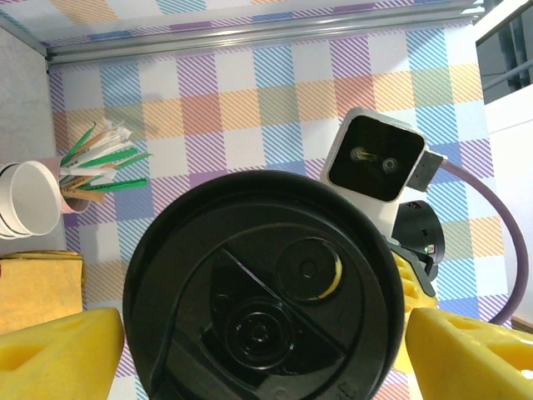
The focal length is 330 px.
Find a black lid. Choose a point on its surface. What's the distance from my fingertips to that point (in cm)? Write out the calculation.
Where the fingertips would meet: at (264, 324), depth ≈ 9.3 cm
Black lid: at (263, 295), depth ≈ 9.0 cm
Forward = object depth − fingertip depth = 9.0 − 9.3 = -0.3 cm
Right of the fingertips ≈ 0.0 cm
Down from the fingertips ≈ -0.9 cm
Distance = √(forward² + right² + down²) = √((-0.3)² + 0.0² + (-0.9)²) = 0.9 cm
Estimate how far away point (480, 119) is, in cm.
75.0
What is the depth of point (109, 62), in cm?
73.8
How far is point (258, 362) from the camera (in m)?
0.091
